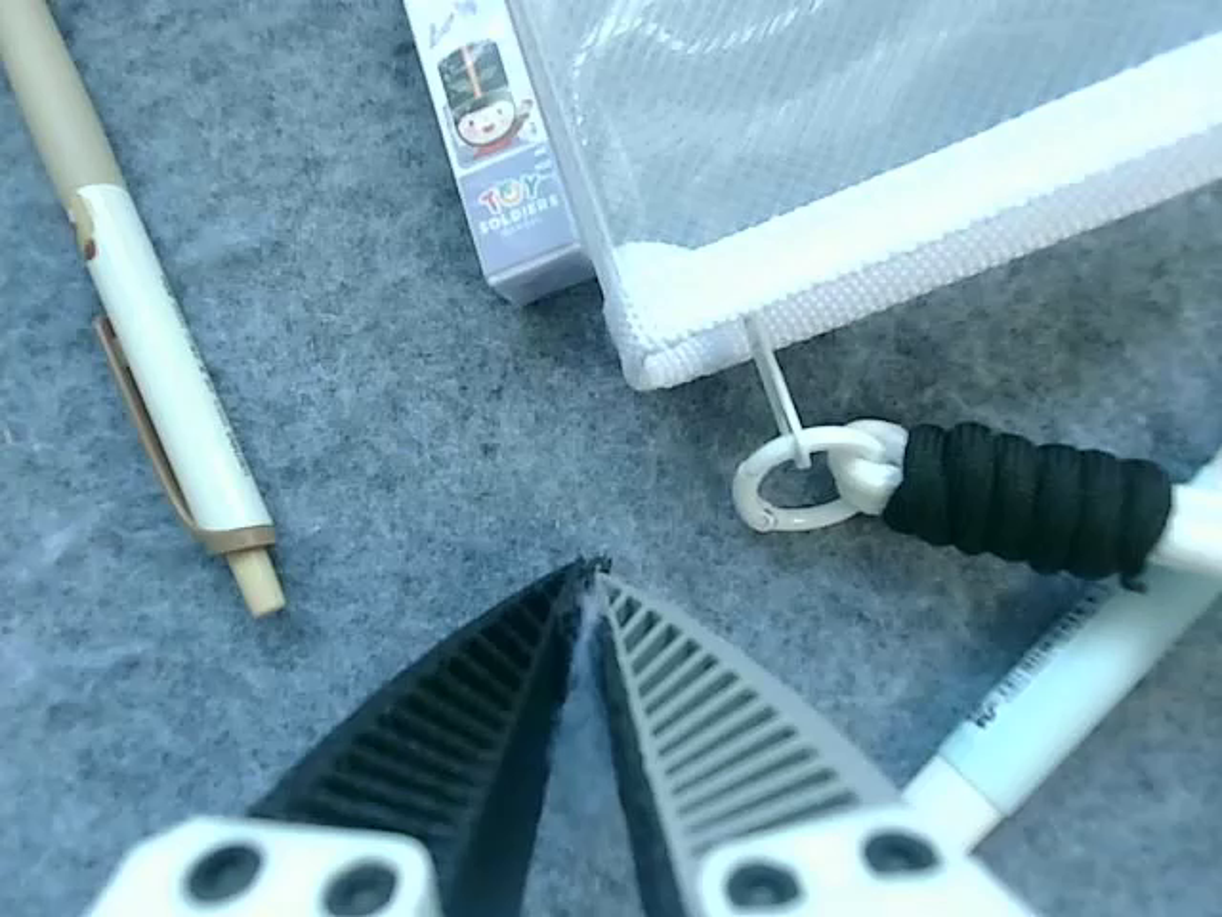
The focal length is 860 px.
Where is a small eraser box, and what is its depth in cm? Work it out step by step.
Location: (501, 155)
Edge pixels: (449, 157), (542, 127)
Size in the image = √((542 − 449)² + (157 − 127)²) = 98 px
Physical size ≈ 1.5 cm
Depth = focal length × physical size / size in the image = 860 × 1.5 / 98 = 13.2 cm
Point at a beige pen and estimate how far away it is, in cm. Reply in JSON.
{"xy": [144, 344], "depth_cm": 14.4}
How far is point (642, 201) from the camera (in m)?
0.142
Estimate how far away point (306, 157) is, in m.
0.152
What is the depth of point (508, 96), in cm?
13.1
